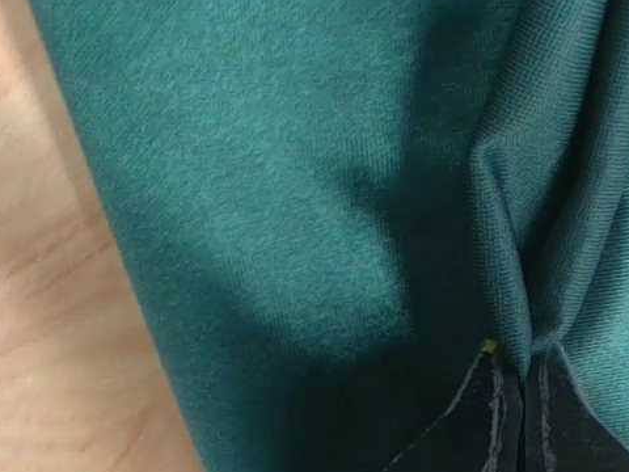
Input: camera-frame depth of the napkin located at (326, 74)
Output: about 134 mm
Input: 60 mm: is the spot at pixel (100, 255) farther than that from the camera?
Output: yep
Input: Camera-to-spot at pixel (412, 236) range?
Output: about 141 mm
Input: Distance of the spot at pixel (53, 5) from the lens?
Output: about 119 mm
